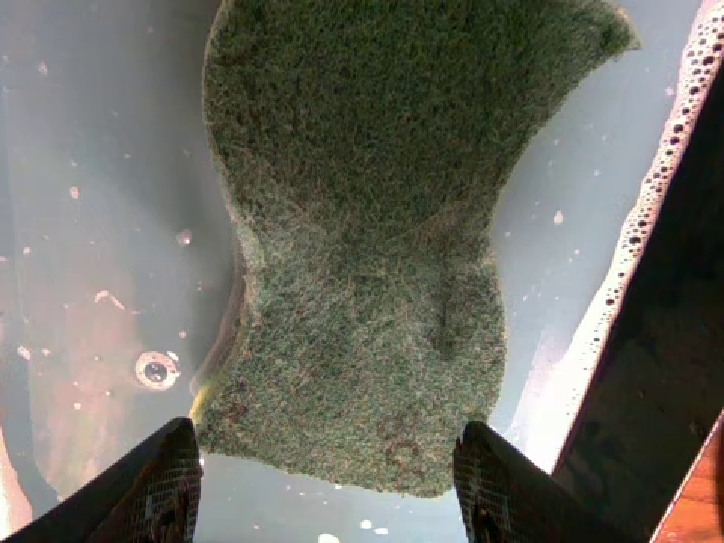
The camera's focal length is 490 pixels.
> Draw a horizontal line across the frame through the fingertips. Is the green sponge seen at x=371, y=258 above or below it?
In the frame, the green sponge seen at x=371, y=258 is above the fingertips.
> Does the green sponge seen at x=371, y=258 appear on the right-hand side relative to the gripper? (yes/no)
Yes.
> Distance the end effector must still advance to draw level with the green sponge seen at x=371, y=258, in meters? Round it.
0.02 meters more.
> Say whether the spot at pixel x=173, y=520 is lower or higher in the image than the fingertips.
The spot at pixel x=173, y=520 is lower in the image.
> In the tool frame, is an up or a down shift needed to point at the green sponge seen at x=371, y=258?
You'd move up.
